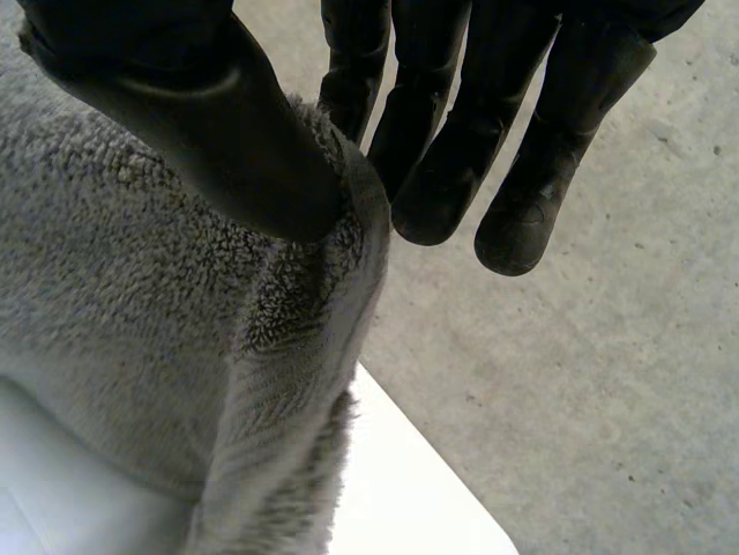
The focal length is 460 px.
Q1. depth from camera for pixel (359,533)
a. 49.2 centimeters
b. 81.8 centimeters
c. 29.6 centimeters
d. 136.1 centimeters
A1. a

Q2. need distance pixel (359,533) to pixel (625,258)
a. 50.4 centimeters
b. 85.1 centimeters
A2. a

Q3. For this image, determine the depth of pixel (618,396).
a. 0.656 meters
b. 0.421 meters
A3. a

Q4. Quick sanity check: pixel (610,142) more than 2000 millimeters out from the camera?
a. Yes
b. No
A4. b

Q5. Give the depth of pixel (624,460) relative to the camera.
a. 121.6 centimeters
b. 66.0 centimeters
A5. b

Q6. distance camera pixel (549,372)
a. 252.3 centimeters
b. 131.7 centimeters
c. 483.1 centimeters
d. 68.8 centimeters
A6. d

